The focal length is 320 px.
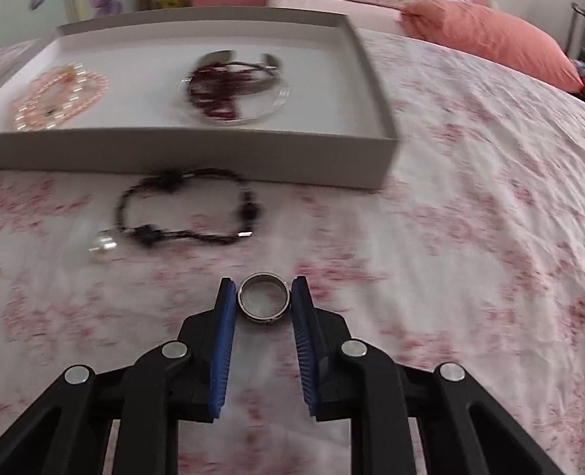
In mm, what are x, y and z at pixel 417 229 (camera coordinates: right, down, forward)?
(64, -3, 158)

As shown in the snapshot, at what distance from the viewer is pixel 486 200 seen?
0.175m

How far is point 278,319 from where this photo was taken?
12.6 centimetres

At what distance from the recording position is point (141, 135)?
136 mm

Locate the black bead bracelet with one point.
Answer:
(186, 207)

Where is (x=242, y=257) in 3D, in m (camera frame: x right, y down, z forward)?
(-0.022, 0.009, 0.141)

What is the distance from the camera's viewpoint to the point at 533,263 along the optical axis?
15.0 cm

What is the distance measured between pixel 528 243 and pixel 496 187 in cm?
4.5

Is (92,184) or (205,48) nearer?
(92,184)

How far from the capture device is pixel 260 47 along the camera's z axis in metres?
0.259

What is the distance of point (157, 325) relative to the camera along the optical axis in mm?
119

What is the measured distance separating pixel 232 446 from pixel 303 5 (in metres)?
1.577

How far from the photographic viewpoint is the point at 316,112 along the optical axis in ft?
0.671

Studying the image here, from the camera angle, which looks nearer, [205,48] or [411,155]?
[411,155]

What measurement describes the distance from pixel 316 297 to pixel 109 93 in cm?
21.6

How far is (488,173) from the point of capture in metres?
0.190

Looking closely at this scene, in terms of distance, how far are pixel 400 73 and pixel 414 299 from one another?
8.72 inches
